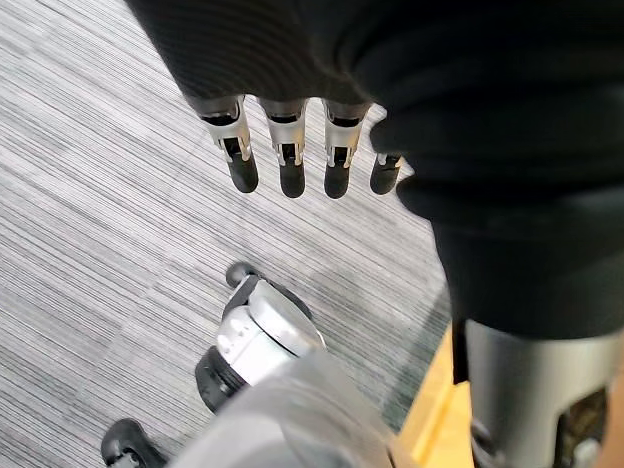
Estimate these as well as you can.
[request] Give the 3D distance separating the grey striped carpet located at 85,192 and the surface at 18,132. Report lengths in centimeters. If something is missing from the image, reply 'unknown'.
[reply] That's roughly 17.7cm.
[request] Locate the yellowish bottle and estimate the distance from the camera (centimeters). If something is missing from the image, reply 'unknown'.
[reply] unknown
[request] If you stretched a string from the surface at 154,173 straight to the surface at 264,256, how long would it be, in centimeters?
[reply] They're about 26.8cm apart.
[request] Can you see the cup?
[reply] No
